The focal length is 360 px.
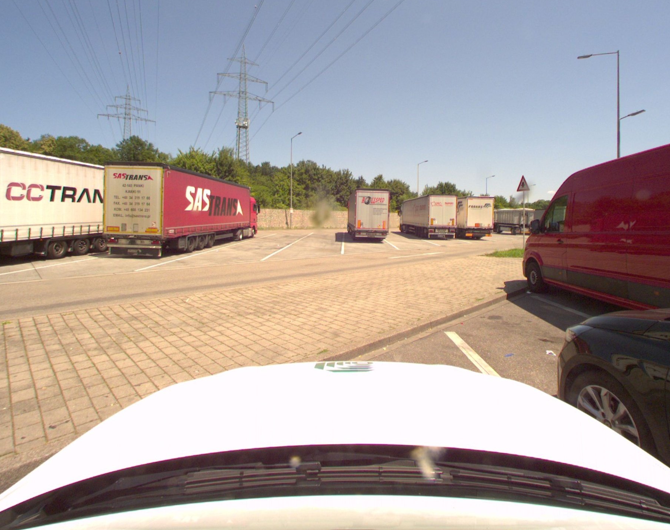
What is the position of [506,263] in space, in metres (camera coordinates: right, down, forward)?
(5.89, -0.06, 12.38)

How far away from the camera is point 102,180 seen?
55.5ft

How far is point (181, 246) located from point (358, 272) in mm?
10411

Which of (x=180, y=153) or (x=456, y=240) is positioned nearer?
(x=456, y=240)

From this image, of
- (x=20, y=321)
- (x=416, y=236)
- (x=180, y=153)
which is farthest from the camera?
(x=180, y=153)

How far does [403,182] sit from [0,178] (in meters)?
66.7

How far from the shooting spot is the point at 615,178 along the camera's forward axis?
17.5 feet

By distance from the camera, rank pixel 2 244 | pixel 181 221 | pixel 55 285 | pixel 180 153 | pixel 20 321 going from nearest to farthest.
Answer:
pixel 20 321 → pixel 55 285 → pixel 2 244 → pixel 181 221 → pixel 180 153

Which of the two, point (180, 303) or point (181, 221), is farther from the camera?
point (181, 221)

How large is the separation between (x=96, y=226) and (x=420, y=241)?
72.6 feet

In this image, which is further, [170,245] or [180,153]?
[180,153]

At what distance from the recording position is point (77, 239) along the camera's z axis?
52.5ft

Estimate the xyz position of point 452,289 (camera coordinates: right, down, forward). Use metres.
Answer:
(2.56, 0.51, 7.92)

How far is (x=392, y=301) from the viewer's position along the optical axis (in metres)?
6.64

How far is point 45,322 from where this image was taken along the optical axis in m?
5.31

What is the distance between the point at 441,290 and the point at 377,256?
31.6 feet

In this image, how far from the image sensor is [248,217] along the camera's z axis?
1089 inches

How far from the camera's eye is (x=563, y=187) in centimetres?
683

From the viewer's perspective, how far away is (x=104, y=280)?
1038 cm

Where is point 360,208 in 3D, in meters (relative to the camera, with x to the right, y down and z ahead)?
(1.90, -4.16, 26.40)

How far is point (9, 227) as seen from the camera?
12592 millimetres

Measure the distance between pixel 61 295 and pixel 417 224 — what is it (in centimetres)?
3181

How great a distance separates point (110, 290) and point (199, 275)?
109 inches
